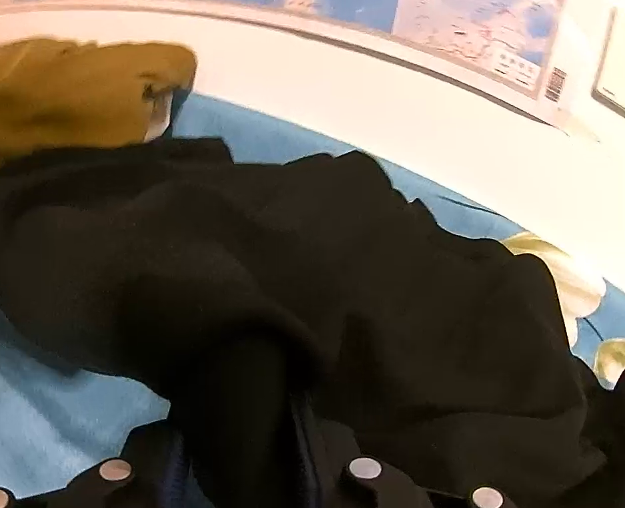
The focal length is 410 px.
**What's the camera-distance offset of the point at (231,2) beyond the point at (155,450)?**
Approx. 27.8 cm

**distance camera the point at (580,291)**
Approx. 31.6 cm

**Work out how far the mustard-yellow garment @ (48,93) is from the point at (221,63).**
Approx. 19.1 cm

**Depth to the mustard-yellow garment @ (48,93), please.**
Approx. 25.6 cm

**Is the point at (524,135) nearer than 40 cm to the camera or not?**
Yes

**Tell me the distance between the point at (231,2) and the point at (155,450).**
Approx. 41.1 cm

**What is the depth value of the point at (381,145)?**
Approx. 36.7 cm

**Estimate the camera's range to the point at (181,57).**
Approx. 37.9 cm

